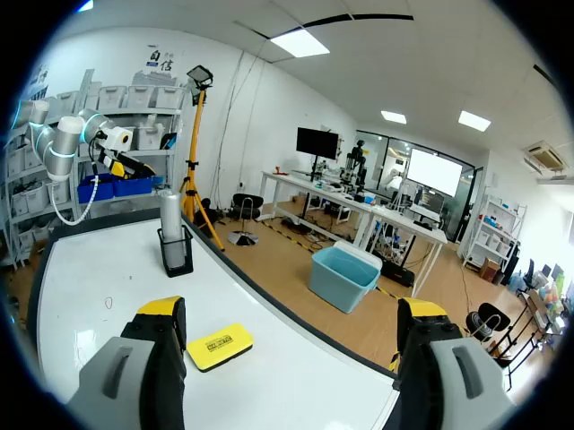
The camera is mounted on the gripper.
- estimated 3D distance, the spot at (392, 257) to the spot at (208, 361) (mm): 2684
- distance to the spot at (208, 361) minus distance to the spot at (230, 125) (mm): -2265
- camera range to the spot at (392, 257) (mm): 2369
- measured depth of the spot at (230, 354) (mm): 225
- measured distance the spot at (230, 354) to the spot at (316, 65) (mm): 3529
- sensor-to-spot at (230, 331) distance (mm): 265
